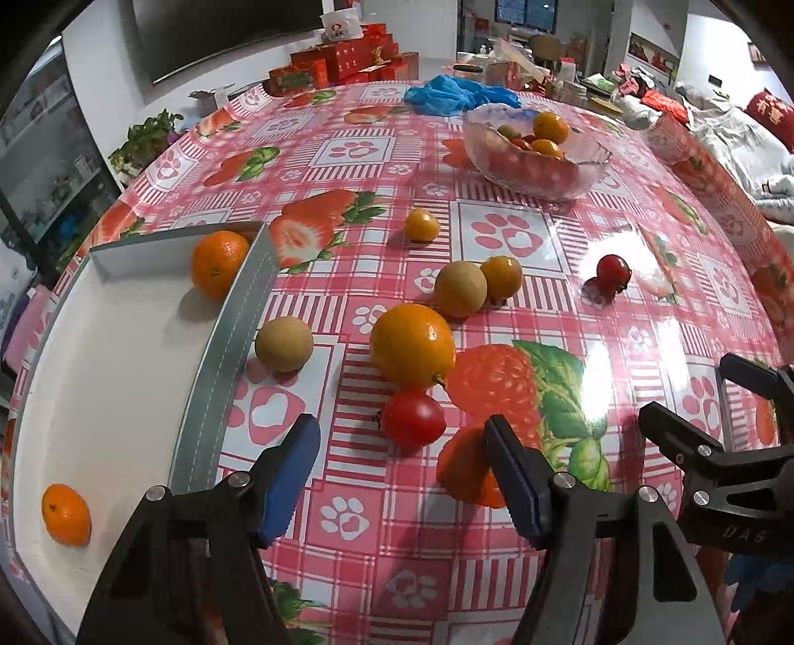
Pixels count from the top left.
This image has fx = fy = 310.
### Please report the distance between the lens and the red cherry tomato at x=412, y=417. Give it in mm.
~110 mm

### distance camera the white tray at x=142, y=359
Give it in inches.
~5.6 in

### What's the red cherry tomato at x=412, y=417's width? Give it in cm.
~2.4 cm

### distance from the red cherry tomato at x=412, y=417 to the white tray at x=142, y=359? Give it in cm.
~17.2 cm

